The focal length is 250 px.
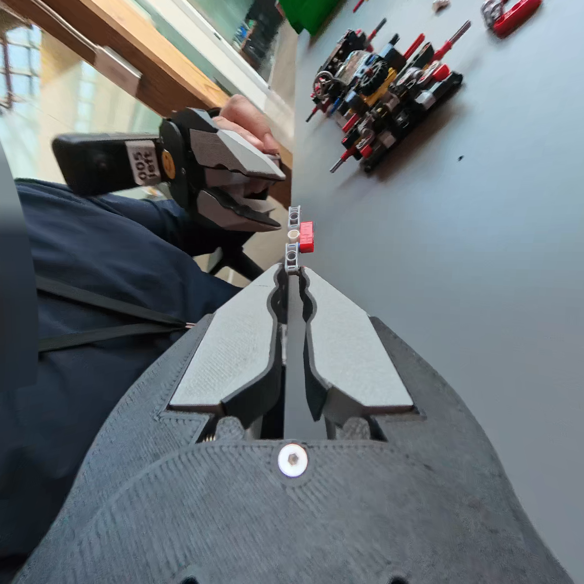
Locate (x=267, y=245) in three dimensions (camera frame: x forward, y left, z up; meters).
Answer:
(2.048, 0.202, 0.388)

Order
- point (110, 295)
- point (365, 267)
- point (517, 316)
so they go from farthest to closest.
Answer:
1. point (110, 295)
2. point (365, 267)
3. point (517, 316)

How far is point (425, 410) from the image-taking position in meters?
0.063

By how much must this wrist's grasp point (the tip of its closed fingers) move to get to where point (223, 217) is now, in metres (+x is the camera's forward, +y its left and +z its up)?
(0.061, 0.059, 0.051)

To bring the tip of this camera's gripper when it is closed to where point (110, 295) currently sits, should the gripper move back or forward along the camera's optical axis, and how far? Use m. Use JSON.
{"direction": "forward", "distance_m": 0.125}

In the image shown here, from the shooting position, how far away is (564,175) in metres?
0.113

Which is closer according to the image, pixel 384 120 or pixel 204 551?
pixel 204 551

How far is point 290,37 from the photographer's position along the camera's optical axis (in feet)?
13.776

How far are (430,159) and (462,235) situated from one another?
2.93 inches

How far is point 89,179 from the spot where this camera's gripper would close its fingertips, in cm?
18.8

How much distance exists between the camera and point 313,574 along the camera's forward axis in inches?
1.46

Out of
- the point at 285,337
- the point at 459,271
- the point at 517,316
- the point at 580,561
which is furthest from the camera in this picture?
the point at 285,337

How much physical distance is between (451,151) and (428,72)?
0.215 feet

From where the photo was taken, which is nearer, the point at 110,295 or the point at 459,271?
the point at 459,271

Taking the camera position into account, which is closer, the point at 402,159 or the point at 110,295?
the point at 402,159

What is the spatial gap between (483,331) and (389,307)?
0.051 metres

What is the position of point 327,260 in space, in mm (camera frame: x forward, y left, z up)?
(225, -32, 29)

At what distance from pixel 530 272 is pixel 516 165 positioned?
64 millimetres

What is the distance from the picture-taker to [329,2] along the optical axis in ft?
1.710

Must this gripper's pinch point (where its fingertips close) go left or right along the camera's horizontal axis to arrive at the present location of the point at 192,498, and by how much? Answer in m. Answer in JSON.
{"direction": "left", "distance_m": 0.018}

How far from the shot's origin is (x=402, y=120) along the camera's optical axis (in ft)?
0.631

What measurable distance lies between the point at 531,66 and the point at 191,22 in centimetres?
550.3

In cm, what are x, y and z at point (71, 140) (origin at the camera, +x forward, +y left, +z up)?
(18.2, 16.4, 11.2)

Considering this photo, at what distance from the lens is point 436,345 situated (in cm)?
12.8

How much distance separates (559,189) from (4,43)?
5.169 m

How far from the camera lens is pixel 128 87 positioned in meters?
0.855

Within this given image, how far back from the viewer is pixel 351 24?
407 mm
